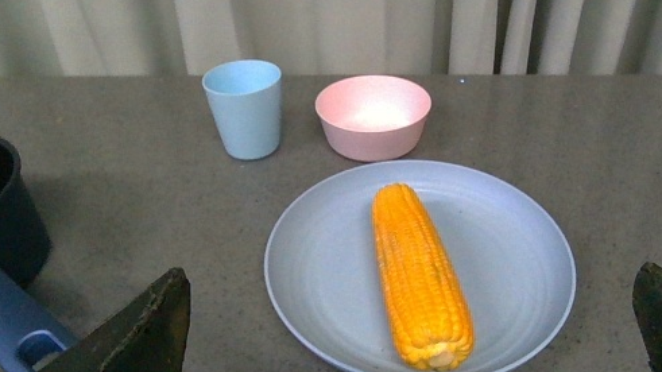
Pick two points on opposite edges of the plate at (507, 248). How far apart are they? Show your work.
Real size ≈ 21.4 cm
Edge pixels: (264, 274), (575, 274)
Apparent size = 575 - 264 = 311 px
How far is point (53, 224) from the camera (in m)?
0.466
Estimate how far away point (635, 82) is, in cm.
68.4
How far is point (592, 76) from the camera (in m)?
0.703
